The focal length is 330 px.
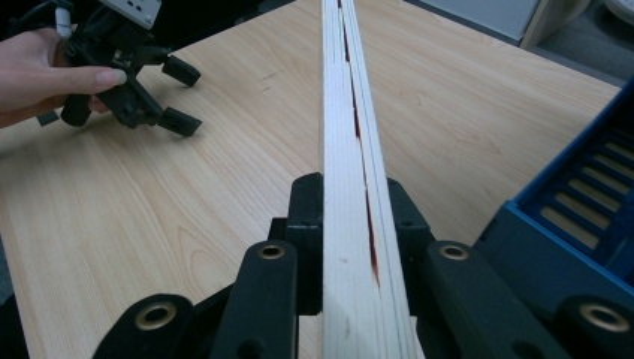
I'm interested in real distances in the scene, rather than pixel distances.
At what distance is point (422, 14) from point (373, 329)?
1.781ft

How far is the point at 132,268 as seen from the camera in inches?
10.45

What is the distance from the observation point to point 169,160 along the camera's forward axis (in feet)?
1.105

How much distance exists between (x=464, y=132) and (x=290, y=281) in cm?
32.9

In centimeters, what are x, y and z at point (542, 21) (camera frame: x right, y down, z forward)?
(93.0, -65.1, 131.8)

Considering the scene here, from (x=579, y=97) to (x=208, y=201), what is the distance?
1.375 ft

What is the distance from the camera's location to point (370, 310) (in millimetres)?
64

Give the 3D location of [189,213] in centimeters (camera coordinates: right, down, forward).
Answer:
(-11.5, 3.0, 29.6)

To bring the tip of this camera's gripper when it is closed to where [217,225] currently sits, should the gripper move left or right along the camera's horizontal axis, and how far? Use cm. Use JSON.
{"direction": "left", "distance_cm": 9.5}

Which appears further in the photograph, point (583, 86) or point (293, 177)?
point (583, 86)

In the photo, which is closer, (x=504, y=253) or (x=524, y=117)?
(x=504, y=253)

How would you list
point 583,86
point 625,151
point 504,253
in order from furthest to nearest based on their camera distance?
1. point 583,86
2. point 625,151
3. point 504,253

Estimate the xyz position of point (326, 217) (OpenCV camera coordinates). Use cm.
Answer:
(0.3, 0.9, 7.9)

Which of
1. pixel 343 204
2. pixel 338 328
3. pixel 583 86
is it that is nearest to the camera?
pixel 338 328

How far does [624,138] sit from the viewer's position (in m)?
0.321

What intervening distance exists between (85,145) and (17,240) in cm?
11.6

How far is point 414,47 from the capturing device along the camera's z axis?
0.443m

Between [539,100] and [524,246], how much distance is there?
0.265m

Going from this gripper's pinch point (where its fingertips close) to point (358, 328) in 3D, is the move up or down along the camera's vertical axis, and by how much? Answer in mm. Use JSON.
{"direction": "down", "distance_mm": 20}

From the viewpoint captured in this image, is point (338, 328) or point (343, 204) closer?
point (338, 328)

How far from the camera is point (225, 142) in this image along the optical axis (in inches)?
13.72

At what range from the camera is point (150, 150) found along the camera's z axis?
1.140ft

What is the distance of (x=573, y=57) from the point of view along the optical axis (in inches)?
54.95

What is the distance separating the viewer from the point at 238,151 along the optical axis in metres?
0.339

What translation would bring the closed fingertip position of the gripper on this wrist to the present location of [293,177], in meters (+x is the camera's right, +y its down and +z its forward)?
(-0.030, -0.011, 0.203)

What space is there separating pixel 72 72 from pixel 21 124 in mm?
185

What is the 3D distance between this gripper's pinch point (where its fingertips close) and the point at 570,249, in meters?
0.127
